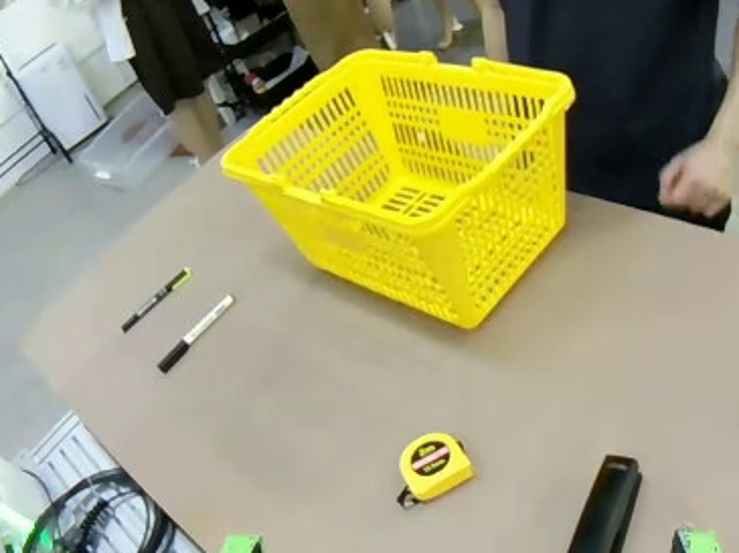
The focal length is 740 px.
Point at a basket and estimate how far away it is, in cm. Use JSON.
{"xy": [407, 171], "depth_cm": 99.2}
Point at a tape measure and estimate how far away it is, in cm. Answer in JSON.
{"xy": [434, 462], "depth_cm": 66.9}
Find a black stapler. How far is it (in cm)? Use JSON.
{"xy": [606, 515], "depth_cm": 56.3}
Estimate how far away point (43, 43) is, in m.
3.53
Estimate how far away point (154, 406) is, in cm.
85.2
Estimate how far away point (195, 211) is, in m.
1.14
